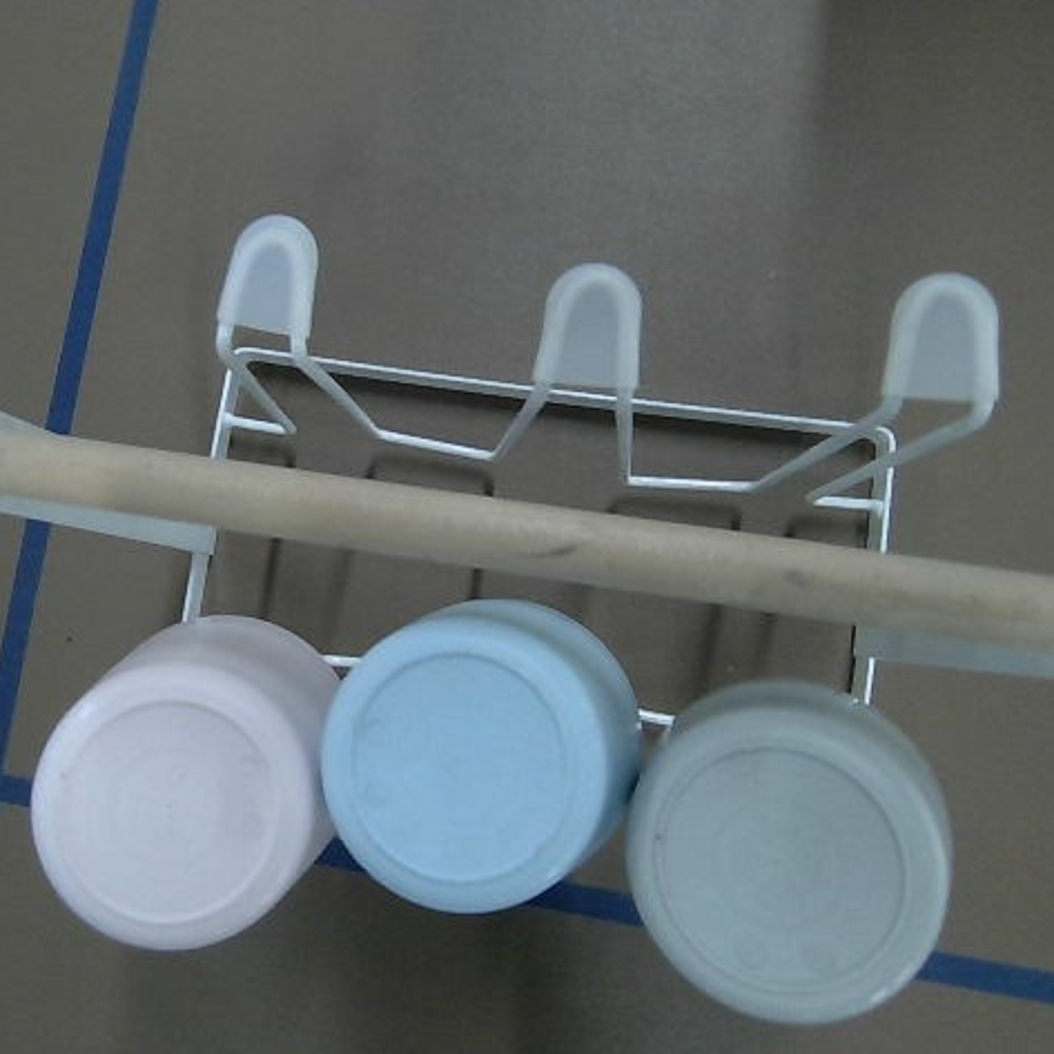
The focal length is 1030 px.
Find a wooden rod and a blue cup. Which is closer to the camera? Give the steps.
Wooden rod: at (1041, 613), depth ≈ 17.5 cm
Blue cup: at (482, 747), depth ≈ 19.7 cm
Depths: 17.5 < 19.7
Closer to the camera: wooden rod
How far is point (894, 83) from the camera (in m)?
0.363
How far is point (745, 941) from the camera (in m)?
0.190
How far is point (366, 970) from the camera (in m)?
0.350
